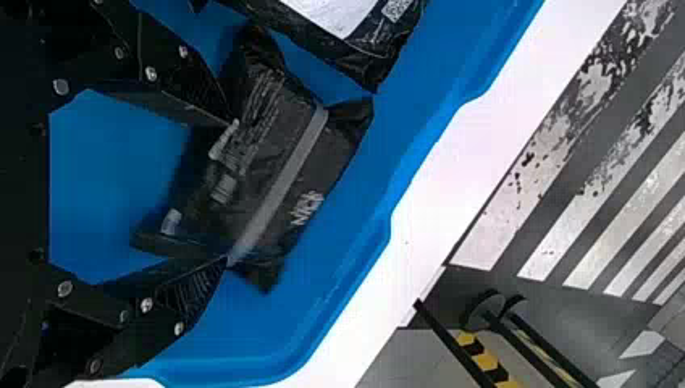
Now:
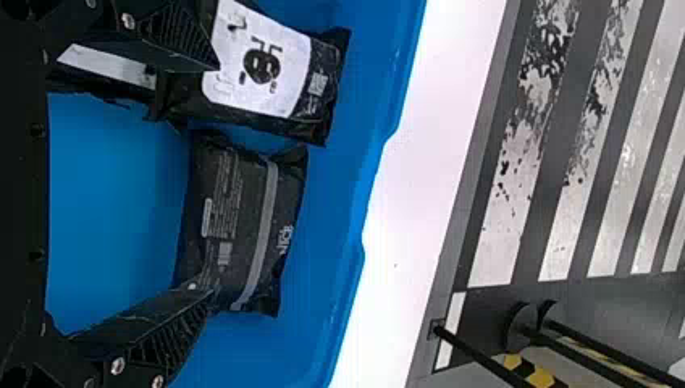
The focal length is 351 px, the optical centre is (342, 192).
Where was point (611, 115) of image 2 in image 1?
[654, 137]
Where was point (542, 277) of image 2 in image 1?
[521, 273]
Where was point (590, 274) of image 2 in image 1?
[566, 283]
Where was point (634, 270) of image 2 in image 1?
[607, 291]
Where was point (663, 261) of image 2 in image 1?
[637, 289]
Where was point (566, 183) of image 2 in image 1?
[580, 192]
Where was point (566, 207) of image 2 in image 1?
[570, 216]
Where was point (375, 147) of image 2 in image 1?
[446, 110]
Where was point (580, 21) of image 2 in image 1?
[670, 25]
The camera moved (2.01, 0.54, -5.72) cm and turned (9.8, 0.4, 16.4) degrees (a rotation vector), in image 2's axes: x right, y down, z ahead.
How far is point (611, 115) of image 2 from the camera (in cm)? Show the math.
Match in image 1: (654, 137)
Lens distortion: small
Without the rotation = (654, 137) rotated by (-9.8, -0.4, -16.4) degrees = (621, 115)
Parallax in x = 621 - 611 = 10 px
Pixels from centre = 621 - 342 = 279 px
Depth = (focal length * move right - pixels from centre * move ahead) / parallax = (351 * 2.01 - 279 * (-5.72)) / 10 = (705.51 - (-1595.88)) / 10 = 2301.39 / 10 = 230.1 cm
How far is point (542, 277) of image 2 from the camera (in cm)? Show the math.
Match in image 1: (521, 273)
Lens distortion: small
Without the rotation = (521, 273) rotated by (-9.8, -0.4, -16.4) degrees = (550, 281)
Parallax in x = 550 - 542 = 8 px, too small to triangulate
Depth by eye: about 220.8 cm
